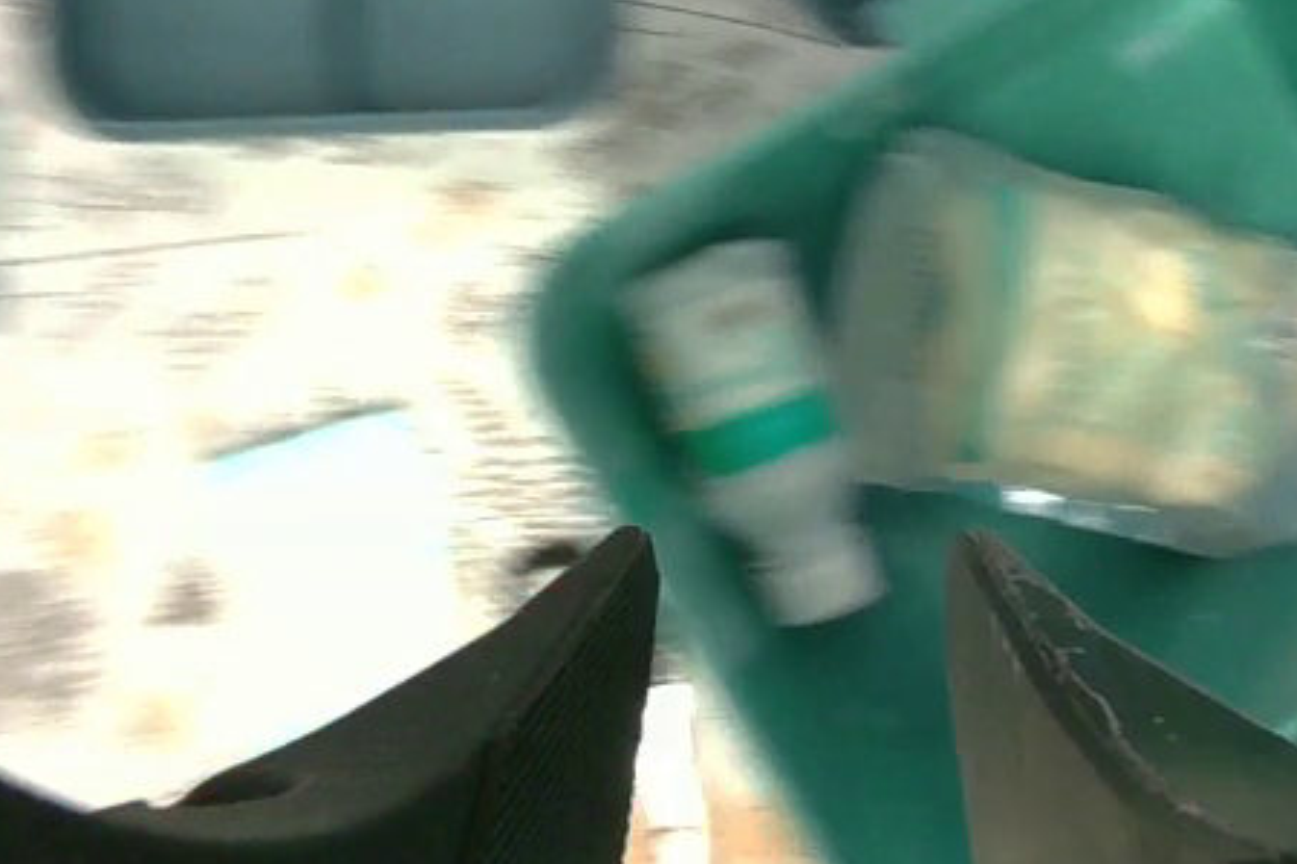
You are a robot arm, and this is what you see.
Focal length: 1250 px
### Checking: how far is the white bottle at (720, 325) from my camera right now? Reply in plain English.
Depth: 31.6 cm.

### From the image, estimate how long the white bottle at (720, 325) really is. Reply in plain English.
It's about 10.2 cm long.

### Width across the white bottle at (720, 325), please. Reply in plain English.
I'd estimate 3.9 cm.

